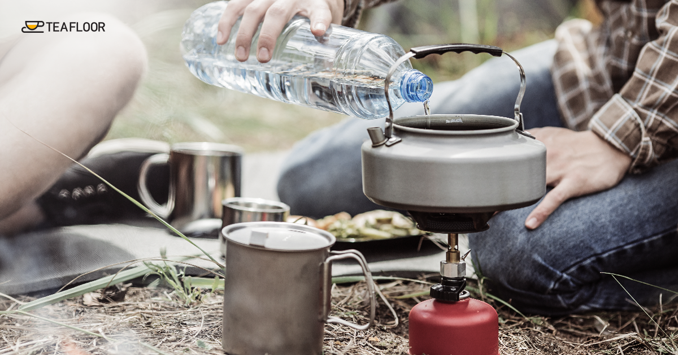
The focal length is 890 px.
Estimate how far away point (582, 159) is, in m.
1.022
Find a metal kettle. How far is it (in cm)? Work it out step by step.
Location: (453, 161)
Edges: (363, 161), (544, 160)
Size in pixels = √((544 - 363)² + (161 - 160)²) = 181 px
True size ≈ 15.2 cm
Depth = focal length × true size / size in pixels = 890 × 15.2 / 181 = 74.7 cm
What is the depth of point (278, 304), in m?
0.776
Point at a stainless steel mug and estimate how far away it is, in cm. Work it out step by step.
Location: (194, 184)
Edges: (158, 215), (239, 147)
Size in pixels = √((239 - 158)² + (215 - 147)²) = 106 px
True size ≈ 14.3 cm
Depth = focal length × true size / size in pixels = 890 × 14.3 / 106 = 120.1 cm
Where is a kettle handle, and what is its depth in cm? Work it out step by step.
Location: (442, 50)
Edges: (383, 88), (522, 66)
Size in pixels = √((522 - 383)² + (88 - 66)²) = 141 px
True size ≈ 12.1 cm
Depth = focal length × true size / size in pixels = 890 × 12.1 / 141 = 76.4 cm
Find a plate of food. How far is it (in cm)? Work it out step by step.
Location: (365, 226)
Edges: (287, 220), (430, 233)
Size in pixels = √((430 - 287)² + (233 - 220)²) = 144 px
True size ≈ 19.2 cm
Depth = focal length × true size / size in pixels = 890 × 19.2 / 144 = 118.7 cm
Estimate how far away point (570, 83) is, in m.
1.212
